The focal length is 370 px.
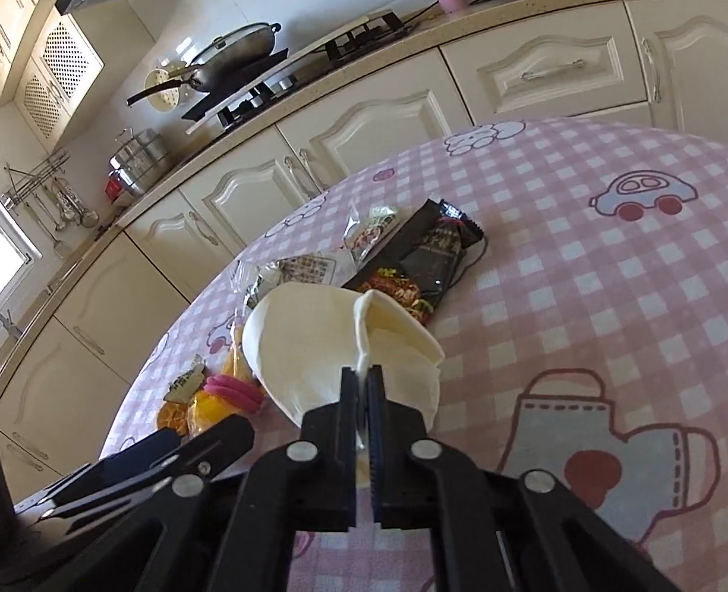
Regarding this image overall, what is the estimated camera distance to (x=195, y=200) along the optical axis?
0.99 metres

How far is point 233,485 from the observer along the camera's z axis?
7.3cm

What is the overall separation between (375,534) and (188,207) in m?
1.12

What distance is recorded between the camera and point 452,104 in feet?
2.17

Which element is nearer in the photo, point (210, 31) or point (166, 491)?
point (166, 491)

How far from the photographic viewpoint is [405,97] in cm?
67.2

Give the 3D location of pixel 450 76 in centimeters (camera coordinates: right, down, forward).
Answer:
(17.3, -43.2, 61.7)

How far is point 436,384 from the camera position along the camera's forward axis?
14.3 cm

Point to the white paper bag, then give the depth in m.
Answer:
[305,353], 0.146 m

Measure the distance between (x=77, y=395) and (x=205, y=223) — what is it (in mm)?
732

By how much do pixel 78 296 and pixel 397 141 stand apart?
3.676 ft

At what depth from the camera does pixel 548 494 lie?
63mm

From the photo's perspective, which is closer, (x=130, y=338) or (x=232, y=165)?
(x=232, y=165)

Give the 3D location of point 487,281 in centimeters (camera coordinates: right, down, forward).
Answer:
(6.5, -0.7, 18.6)

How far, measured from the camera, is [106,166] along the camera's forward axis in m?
1.58

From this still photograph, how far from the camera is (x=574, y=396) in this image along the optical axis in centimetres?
12.0

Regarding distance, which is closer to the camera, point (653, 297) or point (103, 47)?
point (653, 297)

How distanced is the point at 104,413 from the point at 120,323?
0.33m
